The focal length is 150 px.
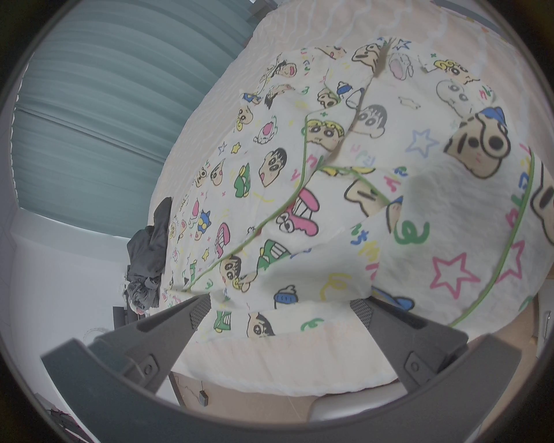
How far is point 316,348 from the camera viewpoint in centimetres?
9.7

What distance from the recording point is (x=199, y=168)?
1.161 ft

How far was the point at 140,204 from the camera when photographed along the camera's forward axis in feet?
5.094

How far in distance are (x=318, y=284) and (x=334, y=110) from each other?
163mm

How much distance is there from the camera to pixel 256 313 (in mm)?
129

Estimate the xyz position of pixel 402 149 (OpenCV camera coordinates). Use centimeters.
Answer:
(9.5, -5.5, 8.6)

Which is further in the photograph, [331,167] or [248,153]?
[248,153]

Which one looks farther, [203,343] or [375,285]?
[203,343]

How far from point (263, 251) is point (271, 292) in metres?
0.040

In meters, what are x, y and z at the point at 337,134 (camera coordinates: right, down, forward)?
(0.054, -0.078, 0.116)

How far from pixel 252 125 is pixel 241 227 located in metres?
0.177

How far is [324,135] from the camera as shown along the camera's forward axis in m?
0.118

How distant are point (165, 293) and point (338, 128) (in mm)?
409

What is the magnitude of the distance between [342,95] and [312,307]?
8.05 inches

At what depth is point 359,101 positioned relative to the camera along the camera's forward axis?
11.6 centimetres

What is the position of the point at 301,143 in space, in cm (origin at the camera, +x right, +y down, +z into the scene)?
(2.4, -7.6, 13.6)

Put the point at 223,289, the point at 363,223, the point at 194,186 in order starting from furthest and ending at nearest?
the point at 194,186 → the point at 223,289 → the point at 363,223

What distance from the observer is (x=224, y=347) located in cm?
16.3

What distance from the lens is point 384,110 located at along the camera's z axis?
0.098 metres

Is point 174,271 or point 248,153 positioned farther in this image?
point 174,271

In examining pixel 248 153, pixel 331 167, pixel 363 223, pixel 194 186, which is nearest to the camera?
pixel 363 223

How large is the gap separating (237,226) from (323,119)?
0.515ft

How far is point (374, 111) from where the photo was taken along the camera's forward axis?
105mm
